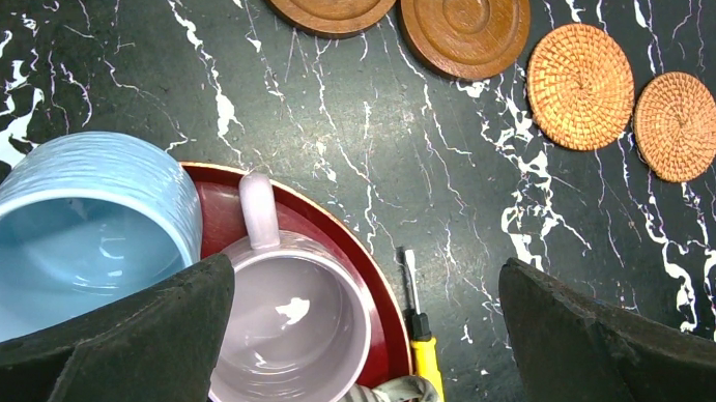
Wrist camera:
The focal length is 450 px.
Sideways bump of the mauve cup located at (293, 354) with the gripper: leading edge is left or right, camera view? Left.
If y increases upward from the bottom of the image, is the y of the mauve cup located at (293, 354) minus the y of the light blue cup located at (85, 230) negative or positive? Negative.
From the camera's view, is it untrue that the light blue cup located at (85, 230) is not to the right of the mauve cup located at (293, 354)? No.
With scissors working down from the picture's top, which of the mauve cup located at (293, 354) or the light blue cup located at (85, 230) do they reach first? The light blue cup.
